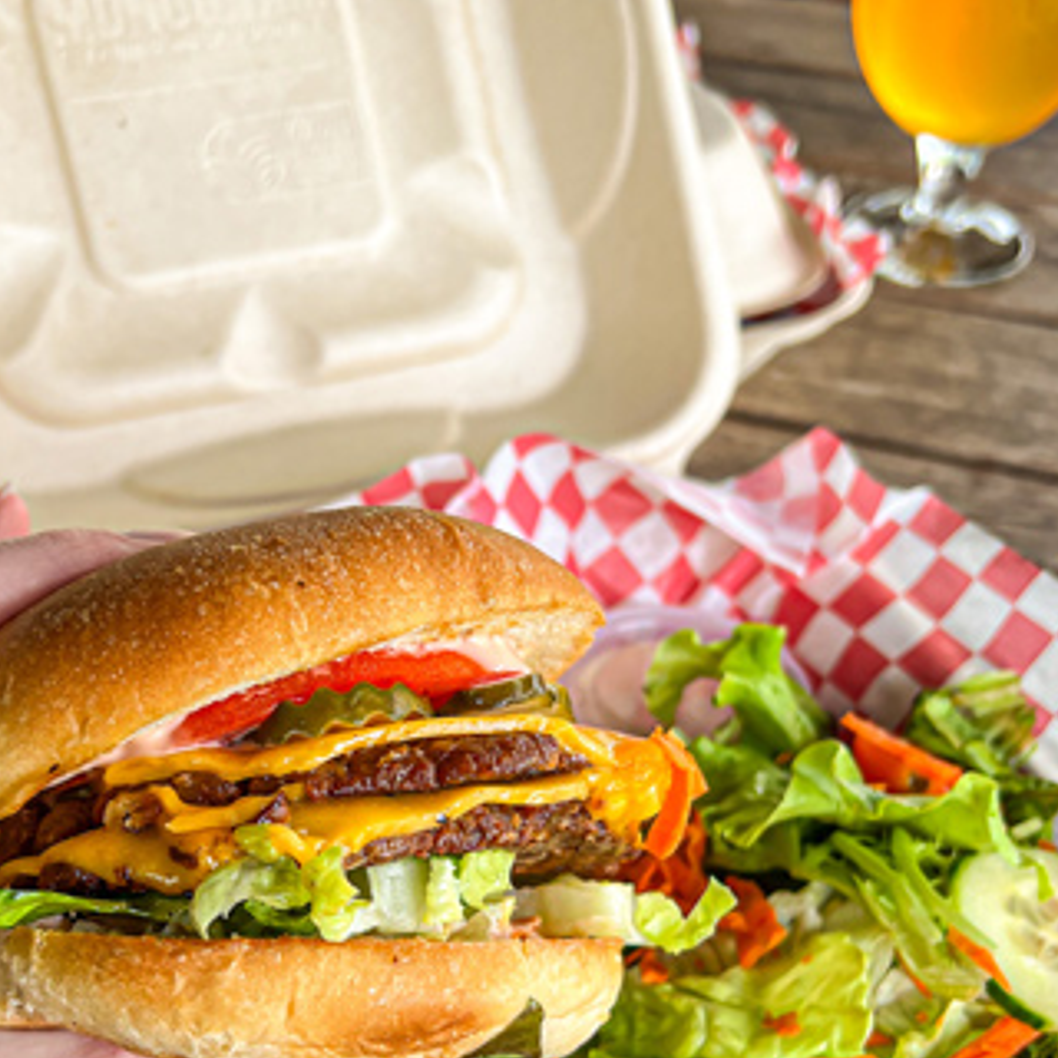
Prompt: Estimate how far from the lens the burger patty at (322, 781) is. Answer in centimeters. Round it.
Response: 33

Prompt: Between the sesame-free bun at (213, 639) and the tomato slice at (338, 682), what's the distance in centimeters? Round it.
Response: 3

Prompt: Could you estimate how far the spot at pixel (616, 818) is from the camera in centimeters? Round it.
Response: 35

Prompt: How distant is the bottom bun at (276, 996) from the burger patty at (322, 781) in centimeters? Round it.
Response: 3

Prompt: Estimate depth: the burger. Answer in centimeters. Round it.
Response: 32

Prompt: As seen in the photo, which lies farther from the camera: the spot at pixel (1053, 805) or the tomato slice at (338, 682)?
Response: spot at pixel (1053, 805)

Prompt: Pick the farther one: the spot at pixel (289, 649) or the spot at pixel (967, 841).
Response: spot at pixel (967, 841)

Prompt: Range to the sesame-free bun at (213, 639) in centimeters? Round it.
Response: 31

